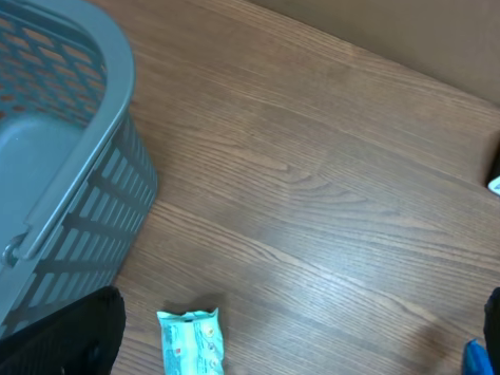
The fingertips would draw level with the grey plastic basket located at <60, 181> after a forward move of 12.4 centimeters.
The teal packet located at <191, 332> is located 37.1 centimeters from the end effector's fingertips.
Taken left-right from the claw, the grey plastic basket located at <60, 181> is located 15.2 centimeters to the left.
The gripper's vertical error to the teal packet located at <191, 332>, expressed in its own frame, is 26.7 centimeters down.
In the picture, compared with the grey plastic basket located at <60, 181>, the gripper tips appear lower.
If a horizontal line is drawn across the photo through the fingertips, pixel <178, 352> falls below it.
